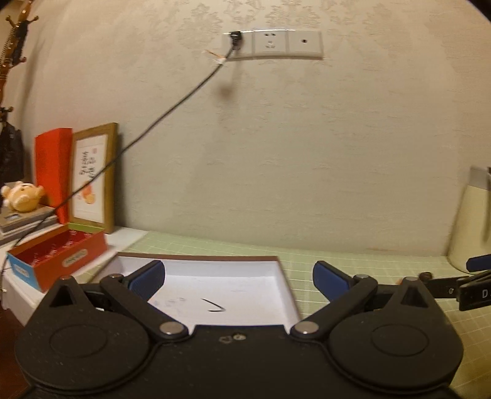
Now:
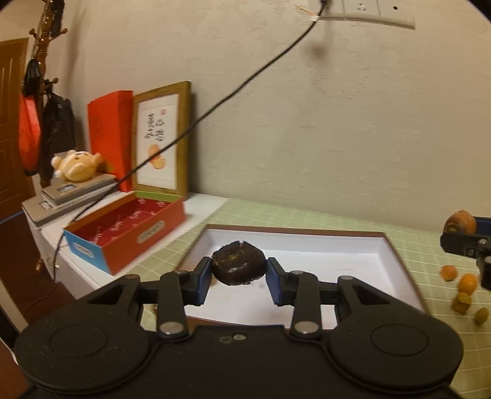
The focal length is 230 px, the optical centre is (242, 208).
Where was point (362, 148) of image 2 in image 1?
[265, 180]
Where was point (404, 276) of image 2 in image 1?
[289, 294]
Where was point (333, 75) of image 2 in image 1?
[238, 114]
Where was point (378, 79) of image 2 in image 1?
[280, 113]
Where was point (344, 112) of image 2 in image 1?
[247, 147]
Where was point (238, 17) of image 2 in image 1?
[162, 61]
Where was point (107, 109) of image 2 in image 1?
[50, 145]
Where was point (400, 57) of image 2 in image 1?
[304, 89]
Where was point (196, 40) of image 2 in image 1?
[127, 83]
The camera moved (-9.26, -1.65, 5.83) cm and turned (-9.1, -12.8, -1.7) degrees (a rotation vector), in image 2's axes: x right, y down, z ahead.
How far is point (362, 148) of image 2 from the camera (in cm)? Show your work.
Same point in image 1: (265, 180)
Lens distortion: too large to triangulate
Depth ≈ 46.5 cm
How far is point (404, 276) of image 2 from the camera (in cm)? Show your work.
Same point in image 1: (289, 294)
Lens distortion: too large to triangulate
Depth ≈ 25.7 cm
